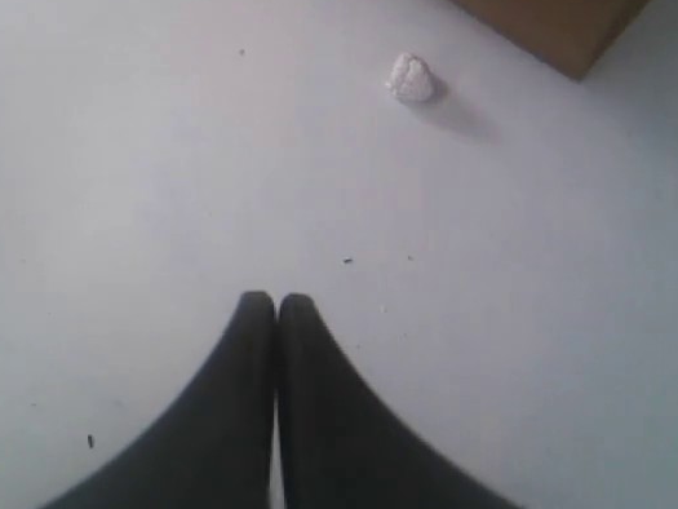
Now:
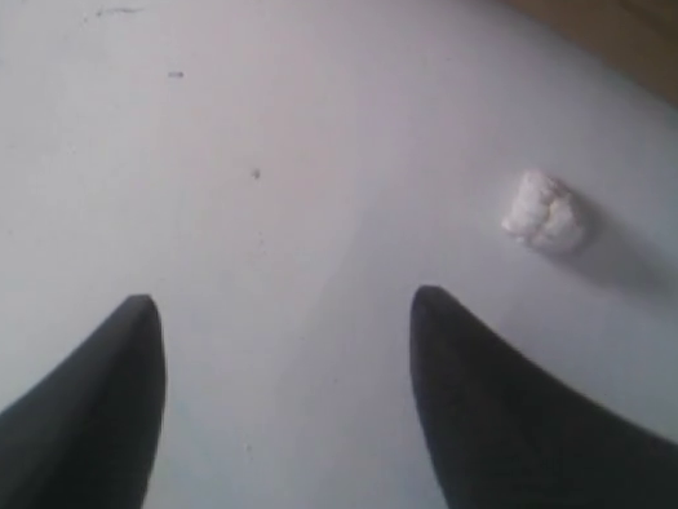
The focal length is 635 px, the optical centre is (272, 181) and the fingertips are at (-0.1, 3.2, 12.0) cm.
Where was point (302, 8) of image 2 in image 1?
out of view
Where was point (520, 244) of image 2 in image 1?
[394, 97]
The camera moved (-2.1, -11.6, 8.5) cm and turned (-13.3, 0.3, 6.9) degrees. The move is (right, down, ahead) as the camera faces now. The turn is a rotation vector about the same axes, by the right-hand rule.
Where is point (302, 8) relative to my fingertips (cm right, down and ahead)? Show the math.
Same point in image 1: out of view, so can't triangulate
Depth ~ 17.3 cm
Right of the camera = (x - centre x) * depth / focal length = (302 - 272) * 17.3 / 635 = 0.8 cm
Down from the camera = (y - centre y) * depth / focal length = (8 - 181) * 17.3 / 635 = -4.7 cm
Offset = (right, down, depth) - fingertips = (0.8, -4.7, 17.3) - (-0.1, 3.2, 12.0) = (0.9, -7.9, 5.3) cm
Between the fingers? no
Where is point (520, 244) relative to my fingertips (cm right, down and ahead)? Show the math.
Same point in image 1: (394, 97)
Lens distortion: small
With the camera's turn undone = (394, 97) rotated by (13.3, -0.3, -6.9) degrees = (377, -75)
Disparity in y = -75 - 244 = -319 px
Pixels from centre = -75 - 181 = -256 px
Depth = (focal length * move down - pixels from centre * move ahead) / disparity = (635 * (-11.6) - (-256) * 8.5) / (-319) = (-7366 - (-2176)) / (-319) = -5190 / (-319) = 16.3 cm
Right of the camera = (x - centre x) * depth / focal length = (520 - 272) * 16.3 / 635 = 6.4 cm
Down from the camera = (y - centre y) * depth / focal length = (244 - 181) * 16.3 / 635 = 1.6 cm
Offset = (right, down, depth) - fingertips = (6.4, 1.6, 16.3) - (-0.1, 3.2, 12.0) = (6.5, -1.6, 4.3) cm
Between the fingers? no
